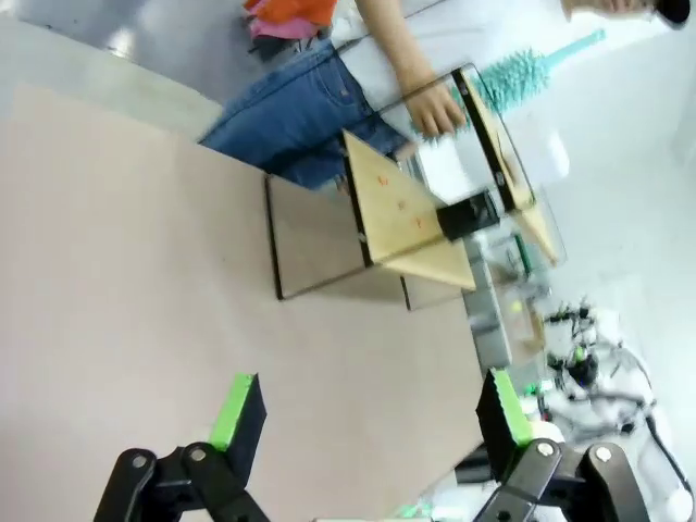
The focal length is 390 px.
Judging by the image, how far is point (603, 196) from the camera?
296.8 centimetres

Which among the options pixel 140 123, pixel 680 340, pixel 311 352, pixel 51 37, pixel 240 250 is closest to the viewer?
pixel 140 123

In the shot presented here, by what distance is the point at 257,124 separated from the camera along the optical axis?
0.834 meters

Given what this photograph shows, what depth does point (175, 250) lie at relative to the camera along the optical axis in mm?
432

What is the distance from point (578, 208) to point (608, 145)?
2.181 ft

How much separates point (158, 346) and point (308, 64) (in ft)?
2.074

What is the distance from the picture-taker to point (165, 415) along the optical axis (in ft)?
1.164

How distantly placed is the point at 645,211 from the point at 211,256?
3595mm

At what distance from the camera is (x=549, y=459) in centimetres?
8.0

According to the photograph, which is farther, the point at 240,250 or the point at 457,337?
the point at 457,337

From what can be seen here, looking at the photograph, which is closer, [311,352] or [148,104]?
[311,352]

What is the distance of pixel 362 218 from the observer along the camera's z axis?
0.484 meters

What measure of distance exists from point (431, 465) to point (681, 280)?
10.427 feet

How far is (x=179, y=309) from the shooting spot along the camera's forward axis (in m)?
0.414

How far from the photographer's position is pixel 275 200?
615 millimetres

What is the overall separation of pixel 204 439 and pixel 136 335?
0.134 meters

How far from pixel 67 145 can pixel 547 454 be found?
1.563 feet

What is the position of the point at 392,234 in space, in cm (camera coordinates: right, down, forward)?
(5.8, -4.4, 53.4)

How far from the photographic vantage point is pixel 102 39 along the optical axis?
49.36 inches

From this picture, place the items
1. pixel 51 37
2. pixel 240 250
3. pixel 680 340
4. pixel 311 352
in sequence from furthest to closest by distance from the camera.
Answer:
1. pixel 680 340
2. pixel 51 37
3. pixel 311 352
4. pixel 240 250

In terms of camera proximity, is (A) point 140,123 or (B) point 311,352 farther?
(B) point 311,352

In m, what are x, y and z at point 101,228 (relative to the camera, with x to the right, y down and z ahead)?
(-0.261, -0.040, 0.359)

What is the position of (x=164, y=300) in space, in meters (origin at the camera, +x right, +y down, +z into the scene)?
(-0.203, 0.037, 0.401)
